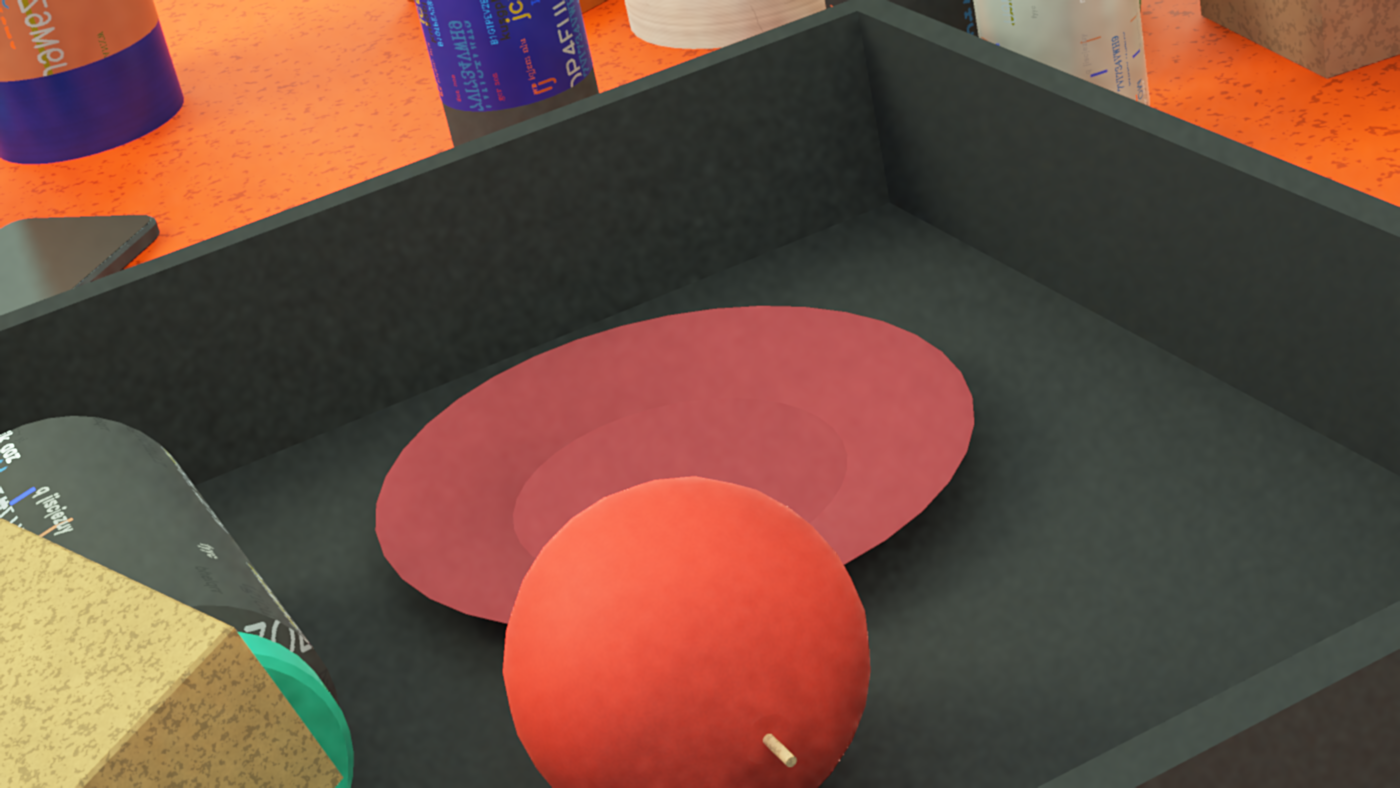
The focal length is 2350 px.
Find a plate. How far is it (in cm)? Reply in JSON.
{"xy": [669, 412], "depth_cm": 71.6}
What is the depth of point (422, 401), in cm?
76.4
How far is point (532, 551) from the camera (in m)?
0.661
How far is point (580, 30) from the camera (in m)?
0.887
